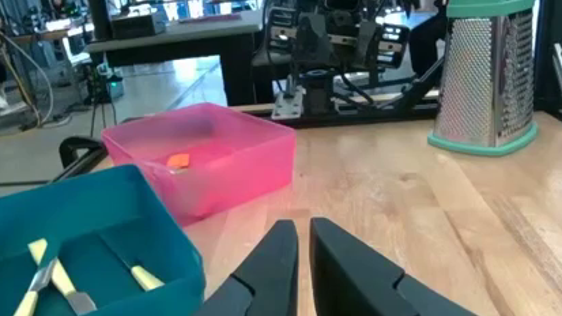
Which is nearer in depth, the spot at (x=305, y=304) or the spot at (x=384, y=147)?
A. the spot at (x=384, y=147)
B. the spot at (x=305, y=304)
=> B
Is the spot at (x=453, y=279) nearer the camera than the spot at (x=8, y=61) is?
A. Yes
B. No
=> A
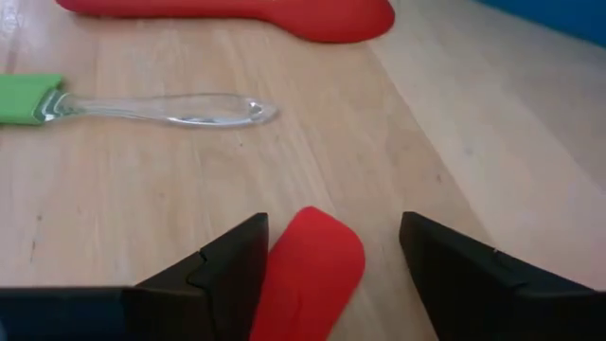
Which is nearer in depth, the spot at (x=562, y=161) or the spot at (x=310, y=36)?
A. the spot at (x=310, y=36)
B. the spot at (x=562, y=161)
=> B
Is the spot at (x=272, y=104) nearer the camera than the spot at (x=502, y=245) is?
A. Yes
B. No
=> B
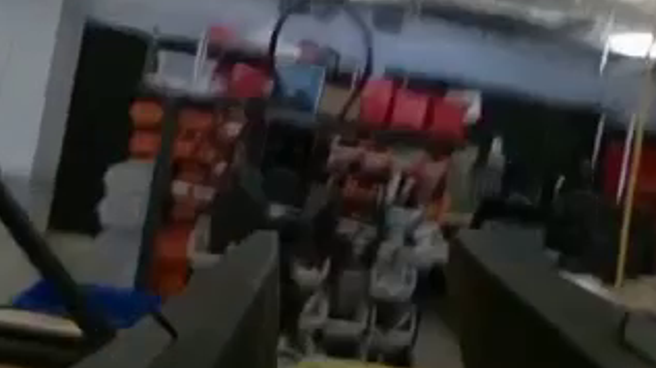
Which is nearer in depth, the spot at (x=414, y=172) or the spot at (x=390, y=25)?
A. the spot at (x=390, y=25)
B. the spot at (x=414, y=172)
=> B
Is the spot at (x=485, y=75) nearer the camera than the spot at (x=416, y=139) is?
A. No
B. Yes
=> A
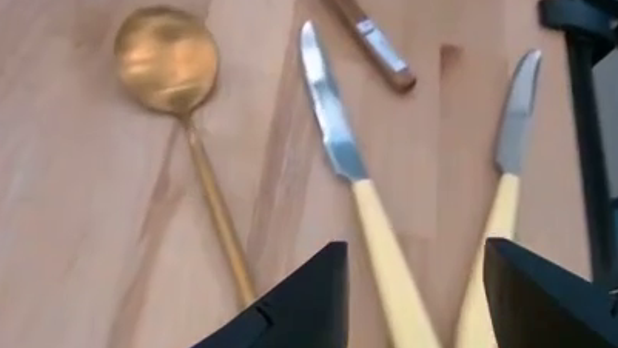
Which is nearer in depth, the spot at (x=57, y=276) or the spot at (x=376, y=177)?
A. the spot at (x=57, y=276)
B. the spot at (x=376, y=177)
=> A
